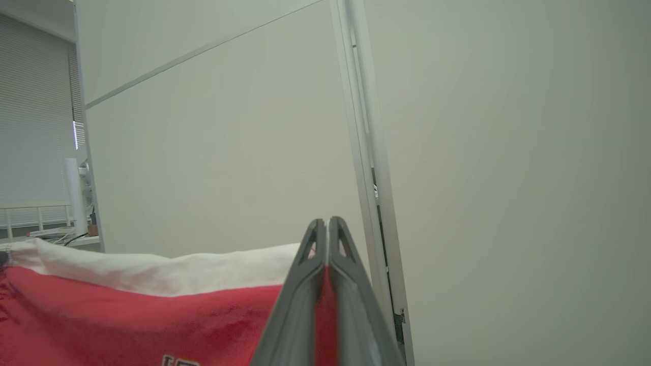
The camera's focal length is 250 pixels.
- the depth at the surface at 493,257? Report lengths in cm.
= 49.9
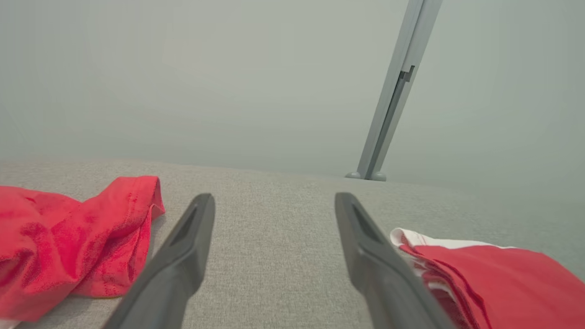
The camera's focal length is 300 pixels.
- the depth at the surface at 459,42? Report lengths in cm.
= 66.7
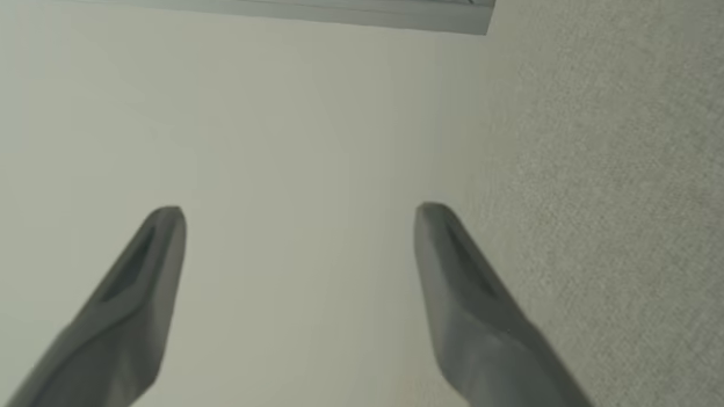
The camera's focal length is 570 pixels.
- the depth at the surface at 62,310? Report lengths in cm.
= 87.7
